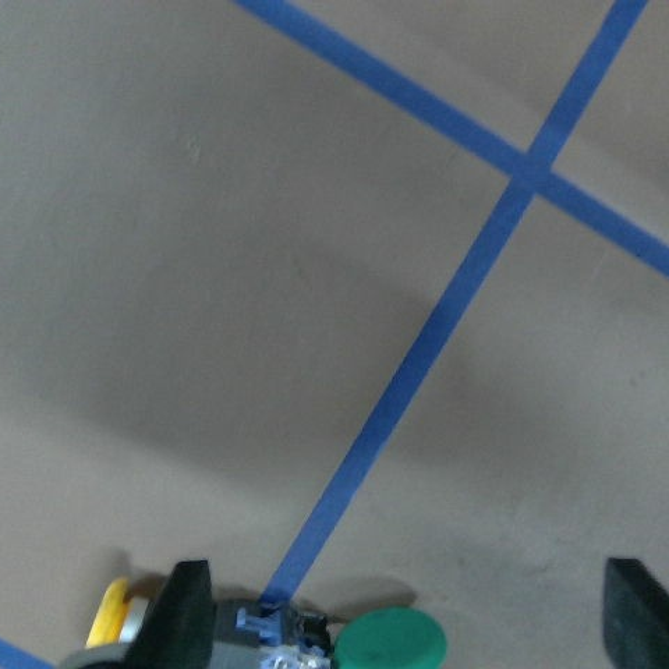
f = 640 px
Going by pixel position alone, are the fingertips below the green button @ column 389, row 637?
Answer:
No.
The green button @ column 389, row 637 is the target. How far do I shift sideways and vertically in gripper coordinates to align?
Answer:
You'd move 0.003 m left and 0.048 m down.
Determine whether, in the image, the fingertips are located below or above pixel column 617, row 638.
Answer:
The fingertips appear above pixel column 617, row 638 in the image.
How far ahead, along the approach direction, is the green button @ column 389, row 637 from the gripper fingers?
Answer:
Something like 0.049 m.
